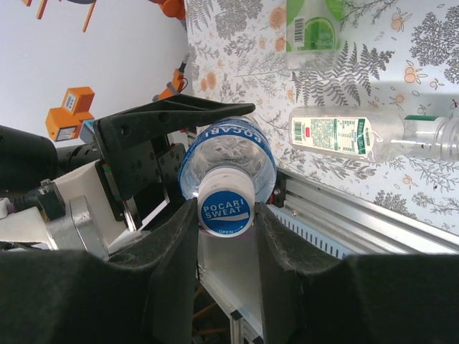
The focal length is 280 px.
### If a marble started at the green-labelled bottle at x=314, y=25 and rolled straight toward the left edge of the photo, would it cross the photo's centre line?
yes

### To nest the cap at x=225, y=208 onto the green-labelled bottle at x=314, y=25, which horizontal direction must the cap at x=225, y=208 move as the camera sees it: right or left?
right

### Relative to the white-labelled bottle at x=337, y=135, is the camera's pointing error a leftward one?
yes

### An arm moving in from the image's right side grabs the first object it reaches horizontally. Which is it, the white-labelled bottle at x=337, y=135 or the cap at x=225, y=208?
the white-labelled bottle

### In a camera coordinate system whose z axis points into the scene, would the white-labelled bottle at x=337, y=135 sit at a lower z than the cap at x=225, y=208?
no

